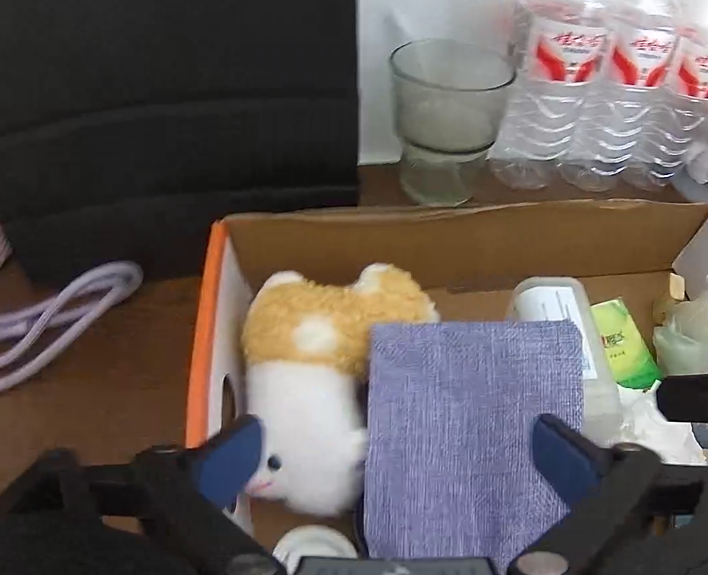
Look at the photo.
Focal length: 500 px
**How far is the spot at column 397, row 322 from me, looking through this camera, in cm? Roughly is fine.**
~23 centimetres

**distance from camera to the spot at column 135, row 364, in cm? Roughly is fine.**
~29 centimetres

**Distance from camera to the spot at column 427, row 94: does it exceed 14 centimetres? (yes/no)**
yes

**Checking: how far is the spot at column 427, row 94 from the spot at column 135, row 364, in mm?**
~248 millimetres

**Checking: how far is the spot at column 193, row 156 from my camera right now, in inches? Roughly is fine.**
~11 inches

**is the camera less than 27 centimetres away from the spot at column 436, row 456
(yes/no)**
yes

